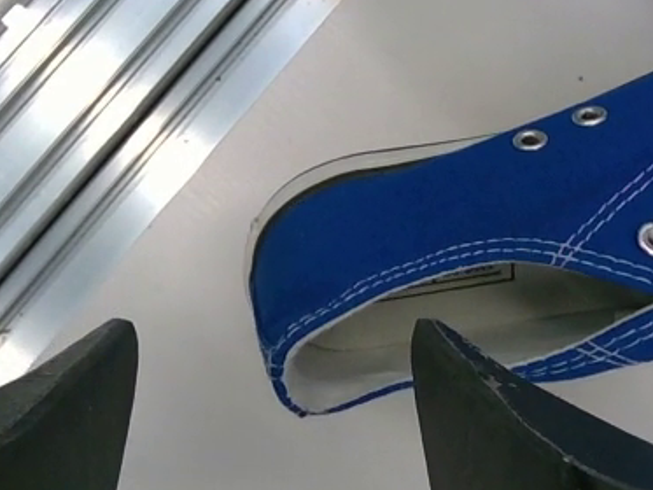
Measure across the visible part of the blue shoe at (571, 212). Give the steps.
Physical size ~ 7.1 cm
Opposite edges: (538, 121), (628, 364)
Size in pixels = sqrt((628 - 538)**2 + (364 - 121)**2) = 259 px
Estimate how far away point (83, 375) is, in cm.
11.1
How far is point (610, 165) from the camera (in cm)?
17.5
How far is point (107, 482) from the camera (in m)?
0.128
